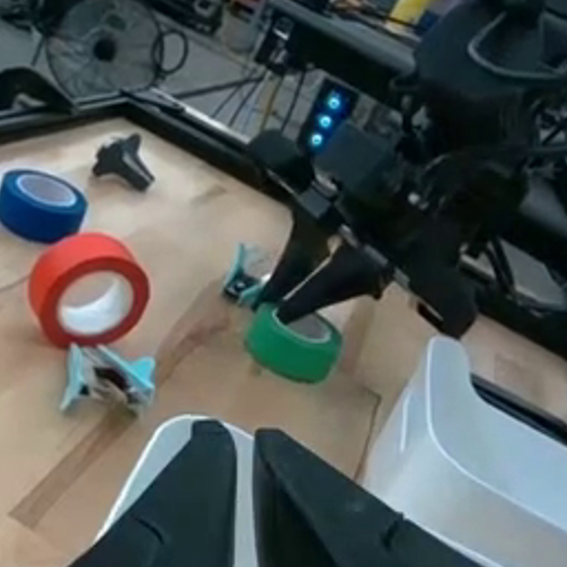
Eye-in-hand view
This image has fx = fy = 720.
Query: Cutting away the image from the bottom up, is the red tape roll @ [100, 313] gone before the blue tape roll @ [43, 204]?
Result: Yes.
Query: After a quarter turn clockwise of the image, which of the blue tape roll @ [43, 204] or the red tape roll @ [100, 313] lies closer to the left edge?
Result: The red tape roll.
